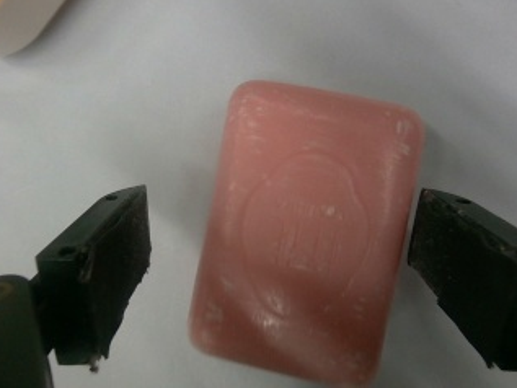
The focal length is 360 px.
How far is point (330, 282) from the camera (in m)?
0.090
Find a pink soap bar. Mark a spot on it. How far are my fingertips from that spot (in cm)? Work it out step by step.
Where the fingertips would meet: at (271, 219), depth ≈ 11.2 cm
Pink soap bar: at (320, 155), depth ≈ 9.0 cm
Ahead = object depth − fingertip depth = 9.0 − 11.2 = -2.2 cm
Right of the fingertips ≈ 1.1 cm
Down from the fingertips ≈ -1.8 cm
Straight-line distance = √(ahead² + right² + down²) = √((-2.2)² + 1.1² + (-1.8)²) = 3.0 cm
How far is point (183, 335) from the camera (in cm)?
12.6
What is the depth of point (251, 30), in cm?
12.2
